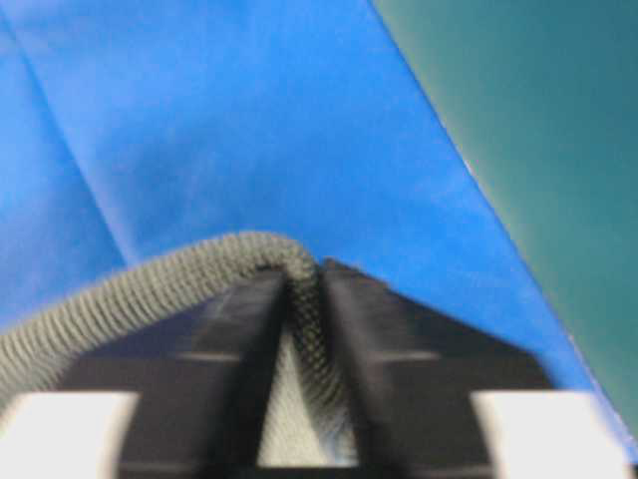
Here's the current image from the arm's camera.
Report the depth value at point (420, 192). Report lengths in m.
Around 0.308 m.
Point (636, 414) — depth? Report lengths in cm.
It's roughly 29.4 cm from the lens.
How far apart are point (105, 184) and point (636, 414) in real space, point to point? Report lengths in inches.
approx 10.4 in
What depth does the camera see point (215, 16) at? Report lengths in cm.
Estimated at 32.6 cm.
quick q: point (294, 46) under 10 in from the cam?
No
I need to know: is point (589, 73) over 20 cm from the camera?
Yes
